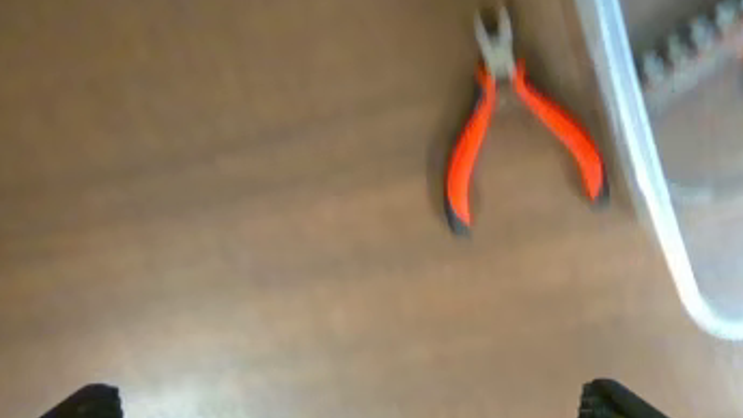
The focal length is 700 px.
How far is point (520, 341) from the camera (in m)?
0.375
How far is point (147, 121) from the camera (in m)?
0.369
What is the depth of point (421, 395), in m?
0.388
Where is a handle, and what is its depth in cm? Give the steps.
Pixel: (485, 104)
Edges: (452, 229), (484, 69)
Size in pixels = √((484 - 452)² + (229 - 69)²) = 163 px
Physical size ≈ 8.2 cm
Distance = focal length × physical size / size in pixels = 700 × 8.2 / 163 = 35.2 cm
